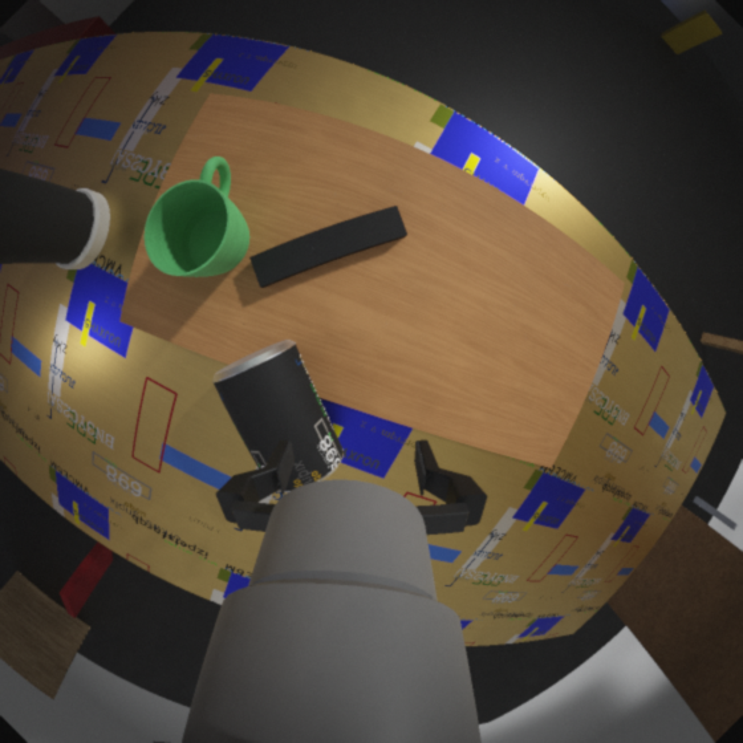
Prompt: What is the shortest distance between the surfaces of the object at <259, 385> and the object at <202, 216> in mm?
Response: 73 mm

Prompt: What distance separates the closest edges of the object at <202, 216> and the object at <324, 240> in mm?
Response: 7 mm

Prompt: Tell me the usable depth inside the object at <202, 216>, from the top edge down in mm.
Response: 68 mm

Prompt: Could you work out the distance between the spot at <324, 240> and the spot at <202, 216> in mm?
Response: 121 mm

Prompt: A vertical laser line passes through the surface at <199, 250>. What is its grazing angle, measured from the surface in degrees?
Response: 90°

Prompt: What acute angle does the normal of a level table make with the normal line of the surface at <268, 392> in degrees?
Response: 19°

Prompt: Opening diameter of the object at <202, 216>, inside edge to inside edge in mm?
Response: 68 mm

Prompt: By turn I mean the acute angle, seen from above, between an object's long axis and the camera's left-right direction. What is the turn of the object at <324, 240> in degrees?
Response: 19°

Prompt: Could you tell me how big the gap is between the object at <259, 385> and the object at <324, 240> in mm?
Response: 50 mm

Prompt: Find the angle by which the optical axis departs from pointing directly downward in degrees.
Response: 15°

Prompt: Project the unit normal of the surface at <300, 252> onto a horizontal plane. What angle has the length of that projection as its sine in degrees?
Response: 0°

